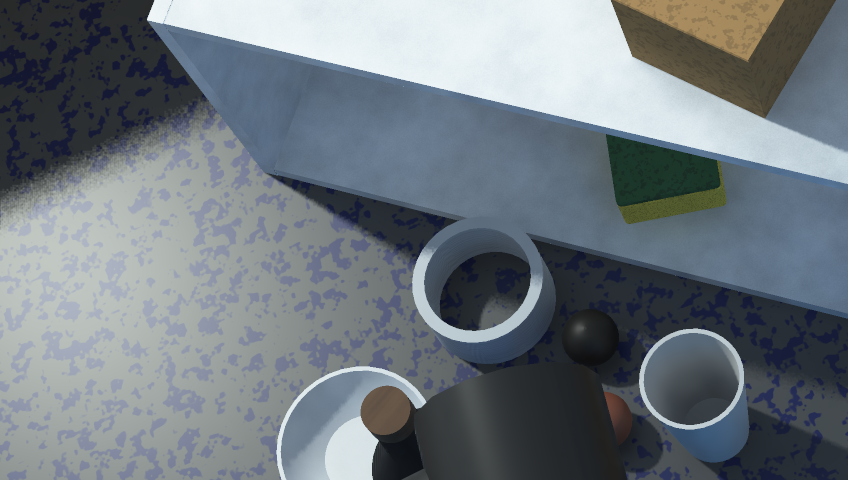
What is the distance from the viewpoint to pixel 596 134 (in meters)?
1.858

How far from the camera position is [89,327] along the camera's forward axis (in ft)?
6.271

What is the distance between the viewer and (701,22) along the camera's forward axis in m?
1.499

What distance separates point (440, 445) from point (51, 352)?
694mm

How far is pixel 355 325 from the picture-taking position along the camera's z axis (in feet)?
6.109

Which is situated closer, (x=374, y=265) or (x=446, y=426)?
(x=446, y=426)

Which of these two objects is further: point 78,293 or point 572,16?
point 78,293

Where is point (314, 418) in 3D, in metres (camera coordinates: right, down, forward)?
(-0.077, 0.126, 1.827)

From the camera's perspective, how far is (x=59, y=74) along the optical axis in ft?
6.544

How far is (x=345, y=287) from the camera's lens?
187.4 centimetres

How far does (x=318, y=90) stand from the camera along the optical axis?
75.73 inches

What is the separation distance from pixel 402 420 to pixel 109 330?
460 millimetres

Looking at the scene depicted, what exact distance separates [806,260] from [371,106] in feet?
1.131

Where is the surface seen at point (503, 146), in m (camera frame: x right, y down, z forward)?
(0.057, -0.068, 1.872)

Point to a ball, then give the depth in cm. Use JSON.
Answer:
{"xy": [590, 337], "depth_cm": 177.6}

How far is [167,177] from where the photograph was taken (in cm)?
194.1

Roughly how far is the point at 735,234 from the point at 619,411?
155mm

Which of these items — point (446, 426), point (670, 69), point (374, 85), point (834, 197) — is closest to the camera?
point (446, 426)
